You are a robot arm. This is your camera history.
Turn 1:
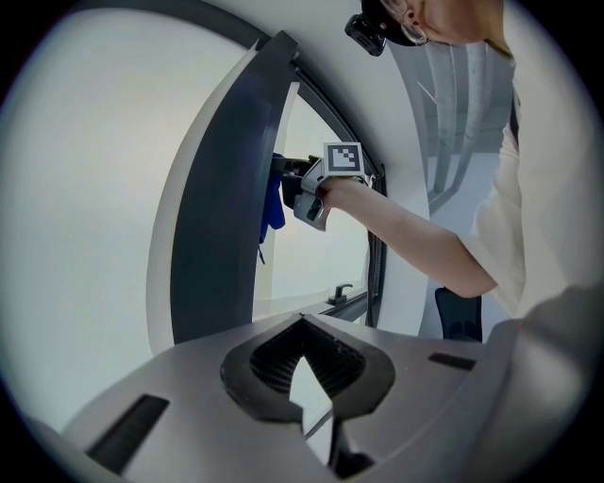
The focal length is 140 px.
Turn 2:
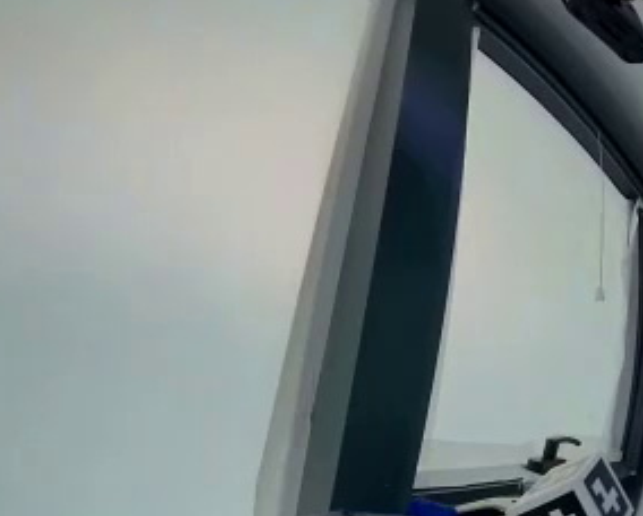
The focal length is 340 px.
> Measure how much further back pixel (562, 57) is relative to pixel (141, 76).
9.2 in
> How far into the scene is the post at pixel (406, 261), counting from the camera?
12.2 in
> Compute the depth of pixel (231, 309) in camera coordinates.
12.9 in
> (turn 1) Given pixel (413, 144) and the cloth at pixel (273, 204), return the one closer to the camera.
the cloth at pixel (273, 204)
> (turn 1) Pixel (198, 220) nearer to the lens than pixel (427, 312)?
yes
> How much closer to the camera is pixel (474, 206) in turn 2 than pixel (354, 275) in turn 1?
7.5 in
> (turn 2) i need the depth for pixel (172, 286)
12.3 in
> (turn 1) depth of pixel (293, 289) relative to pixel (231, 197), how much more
9.0 in
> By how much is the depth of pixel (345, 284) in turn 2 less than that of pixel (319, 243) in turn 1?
6.4 in
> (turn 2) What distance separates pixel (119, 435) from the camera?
10.4 in
